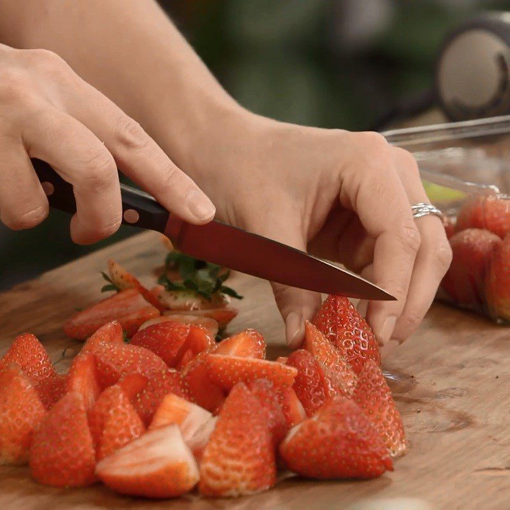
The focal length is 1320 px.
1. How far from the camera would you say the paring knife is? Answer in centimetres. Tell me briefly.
Depth: 60.2 cm.
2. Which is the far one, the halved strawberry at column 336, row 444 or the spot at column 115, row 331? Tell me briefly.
The farther one is the spot at column 115, row 331.
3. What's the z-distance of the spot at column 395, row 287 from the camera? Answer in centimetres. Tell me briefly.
Close to 62.0 cm.
